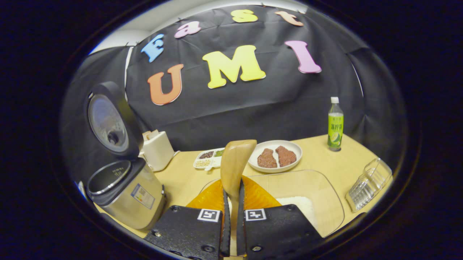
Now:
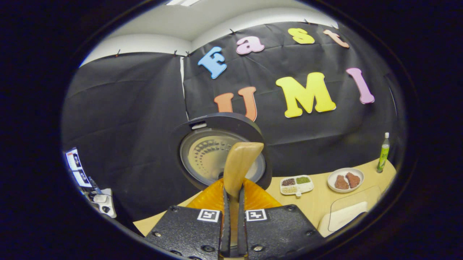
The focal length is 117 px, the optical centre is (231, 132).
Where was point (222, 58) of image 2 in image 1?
[161, 43]
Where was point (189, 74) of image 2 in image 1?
[133, 61]
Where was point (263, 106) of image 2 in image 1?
[188, 80]
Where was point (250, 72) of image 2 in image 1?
[182, 51]
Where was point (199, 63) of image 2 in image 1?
[142, 50]
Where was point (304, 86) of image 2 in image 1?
[231, 58]
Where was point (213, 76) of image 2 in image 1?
[150, 60]
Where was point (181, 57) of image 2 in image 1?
[131, 47]
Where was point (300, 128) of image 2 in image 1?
[225, 98]
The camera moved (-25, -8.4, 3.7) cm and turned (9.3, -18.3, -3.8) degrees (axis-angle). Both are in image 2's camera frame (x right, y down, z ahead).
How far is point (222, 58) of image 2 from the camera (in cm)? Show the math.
Match in image 1: (161, 43)
Lens distortion: too large to triangulate
Estimated depth ~ 79.9 cm
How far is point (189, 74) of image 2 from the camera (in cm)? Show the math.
Match in image 1: (133, 61)
Lens distortion: too large to triangulate
Estimated depth ~ 92.2 cm
